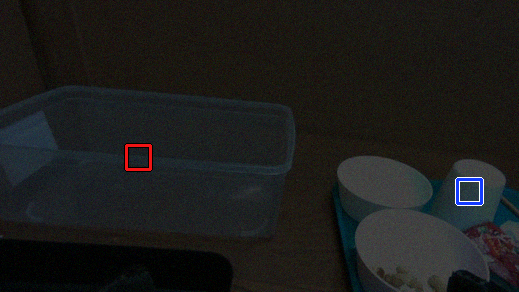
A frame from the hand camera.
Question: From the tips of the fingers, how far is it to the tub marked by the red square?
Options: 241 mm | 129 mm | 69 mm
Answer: 241 mm

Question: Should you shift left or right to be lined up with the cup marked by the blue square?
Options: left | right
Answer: right

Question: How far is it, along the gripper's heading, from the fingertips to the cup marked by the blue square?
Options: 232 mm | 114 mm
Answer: 232 mm

